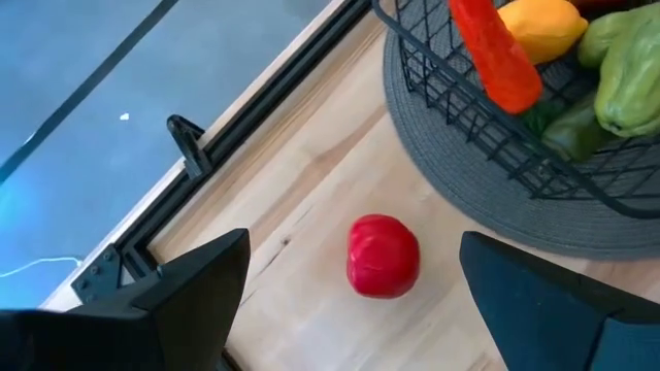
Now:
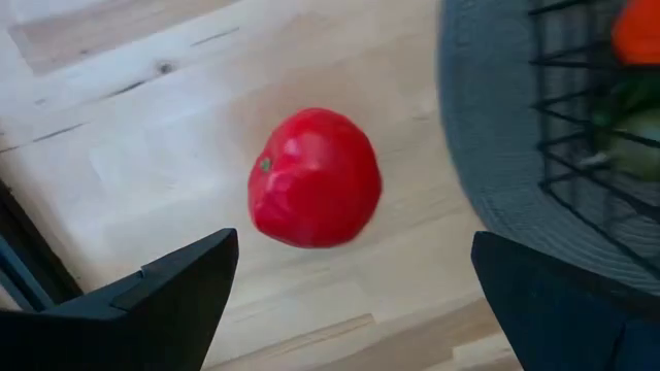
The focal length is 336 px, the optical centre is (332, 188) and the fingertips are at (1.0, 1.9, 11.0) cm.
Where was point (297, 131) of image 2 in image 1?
[355, 228]
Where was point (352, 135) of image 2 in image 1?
[386, 219]
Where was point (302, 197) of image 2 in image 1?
[370, 256]
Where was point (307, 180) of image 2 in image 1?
[369, 247]
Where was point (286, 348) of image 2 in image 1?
out of view
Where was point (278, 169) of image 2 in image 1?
[353, 250]
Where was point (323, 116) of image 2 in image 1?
[366, 217]
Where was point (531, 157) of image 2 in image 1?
[510, 185]
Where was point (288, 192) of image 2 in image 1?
[361, 256]
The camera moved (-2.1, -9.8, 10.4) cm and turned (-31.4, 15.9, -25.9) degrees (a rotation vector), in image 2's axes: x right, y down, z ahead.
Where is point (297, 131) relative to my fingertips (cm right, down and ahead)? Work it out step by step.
In image 1: (355, 228)
Lens distortion: small
Without the rotation = (355, 228) rotated by (31.4, -15.9, 25.9) degrees = (283, 22)
Parallax in y = 22 - 131 = -109 px
Pixels from centre = 22 - 188 = -166 px
Depth = (focal length * move down - pixels from centre * move ahead) / parallax = (336 * (-9.8) - (-166) * 10.4) / (-109) = (-3292.8 - (-1726.4)) / (-109) = -1566.4 / (-109) = 14.4 cm
Right of the camera = (x - centre x) * depth / focal length = (297 - 332) * 14.4 / 336 = -1.5 cm
Down from the camera = (y - centre y) * depth / focal length = (131 - 188) * 14.4 / 336 = -2.4 cm
From the fingertips = (right, down, depth) - fingertips = (-1.5, -2.4, 14.4) - (1.0, 1.9, 11.0) = (-2.5, -4.3, 3.4) cm
Would the fingertips close on that exact spot? no
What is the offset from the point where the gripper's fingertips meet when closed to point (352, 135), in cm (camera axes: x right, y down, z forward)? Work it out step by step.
In image 1: (386, 219)
Lens distortion: small
Without the rotation = (386, 219) rotated by (31.4, -15.9, 25.9) degrees = (318, 30)
Parallax in y = 30 - 135 = -105 px
Pixels from centre = 30 - 188 = -158 px
Depth = (focal length * move down - pixels from centre * move ahead) / parallax = (336 * (-9.8) - (-158) * 10.4) / (-105) = (-3292.8 - (-1643.2)) / (-105) = -1649.6 / (-105) = 15.7 cm
Right of the camera = (x - centre x) * depth / focal length = (352 - 332) * 15.7 / 336 = 0.9 cm
Down from the camera = (y - centre y) * depth / focal length = (135 - 188) * 15.7 / 336 = -2.5 cm
From the fingertips = (right, down, depth) - fingertips = (0.9, -2.5, 15.7) - (1.0, 1.9, 11.0) = (-0.1, -4.4, 4.7) cm
Would the fingertips close on that exact spot? no
